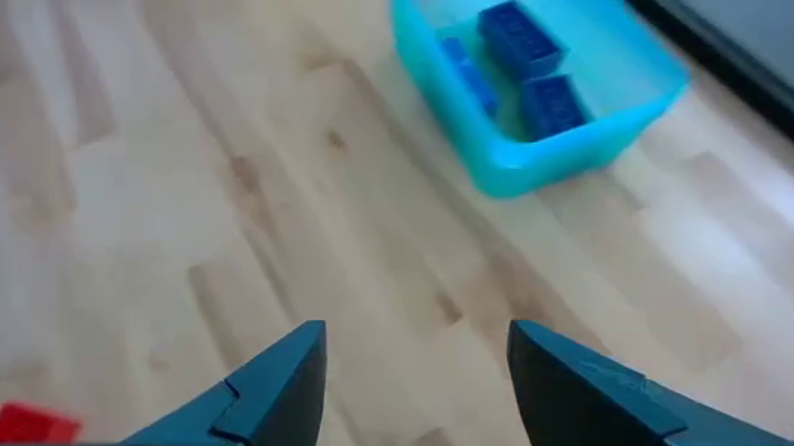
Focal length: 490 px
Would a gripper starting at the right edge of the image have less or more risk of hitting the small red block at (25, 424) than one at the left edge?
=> less
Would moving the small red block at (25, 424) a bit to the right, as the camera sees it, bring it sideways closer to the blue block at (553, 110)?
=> yes
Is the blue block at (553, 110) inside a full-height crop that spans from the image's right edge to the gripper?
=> yes
